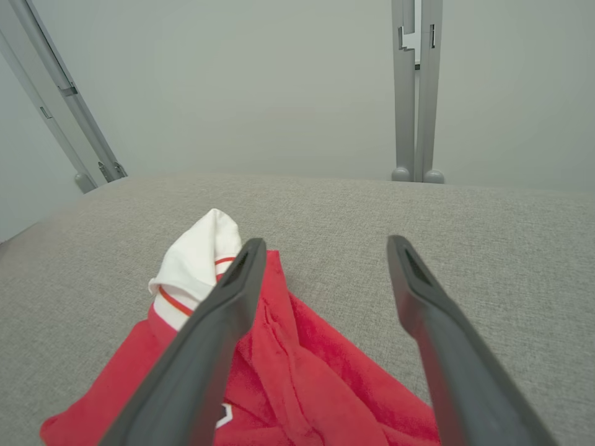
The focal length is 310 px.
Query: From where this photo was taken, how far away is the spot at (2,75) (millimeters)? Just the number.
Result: 833
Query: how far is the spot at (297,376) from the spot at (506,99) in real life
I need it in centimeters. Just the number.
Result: 56.6
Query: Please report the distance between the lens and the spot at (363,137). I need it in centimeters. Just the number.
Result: 65.4
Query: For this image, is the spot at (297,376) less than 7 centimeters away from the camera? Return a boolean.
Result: false
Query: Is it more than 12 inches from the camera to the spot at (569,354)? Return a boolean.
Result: false
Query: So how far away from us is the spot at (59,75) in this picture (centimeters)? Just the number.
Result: 95.5
